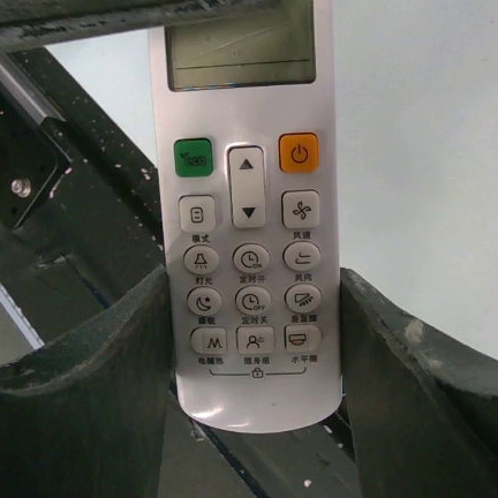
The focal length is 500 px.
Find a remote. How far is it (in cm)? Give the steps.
Location: (242, 68)
Edge pixels: (160, 192), (335, 186)
Apparent span = sqrt((335 - 160)^2 + (192 - 186)^2) = 175 px
Physical span: about 4.4 cm
Depth = focal length * physical span / apparent span = 500 * 4.4 / 175 = 12.6 cm
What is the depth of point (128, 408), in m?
0.084
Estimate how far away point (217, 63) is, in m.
0.118
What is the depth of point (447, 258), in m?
0.257
